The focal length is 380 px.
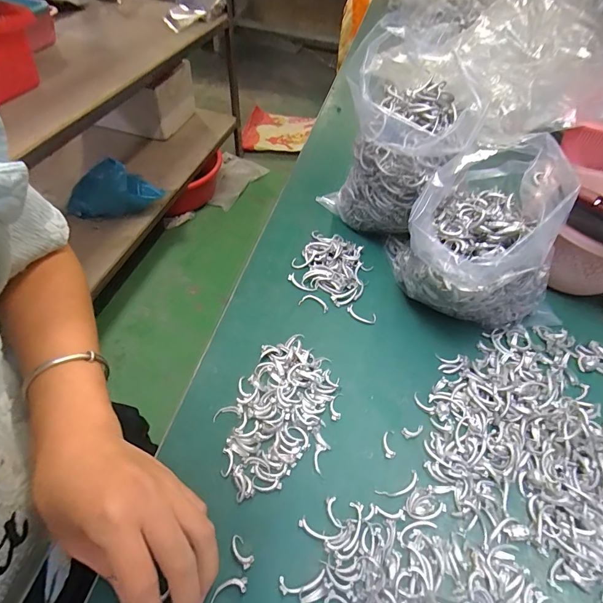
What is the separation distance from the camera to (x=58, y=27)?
3.744ft

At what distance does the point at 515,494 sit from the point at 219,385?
247mm

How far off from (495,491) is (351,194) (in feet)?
1.037

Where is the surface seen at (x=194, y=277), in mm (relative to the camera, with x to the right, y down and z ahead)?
(-380, -85, 1339)

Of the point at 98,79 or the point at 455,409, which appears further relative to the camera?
the point at 98,79

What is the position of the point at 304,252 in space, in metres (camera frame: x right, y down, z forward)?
(0.004, -0.055, 0.419)

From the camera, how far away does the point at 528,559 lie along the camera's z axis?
0.842 ft

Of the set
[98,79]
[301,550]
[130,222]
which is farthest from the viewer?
[130,222]

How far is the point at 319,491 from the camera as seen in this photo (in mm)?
273

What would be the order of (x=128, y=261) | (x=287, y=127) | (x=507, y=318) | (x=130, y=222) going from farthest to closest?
(x=287, y=127) > (x=128, y=261) > (x=130, y=222) > (x=507, y=318)

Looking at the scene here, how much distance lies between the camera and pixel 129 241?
1.194m

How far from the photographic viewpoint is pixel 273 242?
43.7cm

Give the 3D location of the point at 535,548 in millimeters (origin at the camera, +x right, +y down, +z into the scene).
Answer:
(162, 171, 260)

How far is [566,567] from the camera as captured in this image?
0.253 meters

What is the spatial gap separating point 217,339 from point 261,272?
0.316 ft

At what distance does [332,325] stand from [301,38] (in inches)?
104.07

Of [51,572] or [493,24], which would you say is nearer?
[51,572]

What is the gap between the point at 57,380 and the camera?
10.76 inches

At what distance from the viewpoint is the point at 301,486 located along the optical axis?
0.899 feet

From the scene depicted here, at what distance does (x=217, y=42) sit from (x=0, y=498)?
107.58 inches

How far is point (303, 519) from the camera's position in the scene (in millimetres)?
260

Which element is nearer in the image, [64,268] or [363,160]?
[64,268]

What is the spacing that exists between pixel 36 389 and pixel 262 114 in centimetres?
203.5
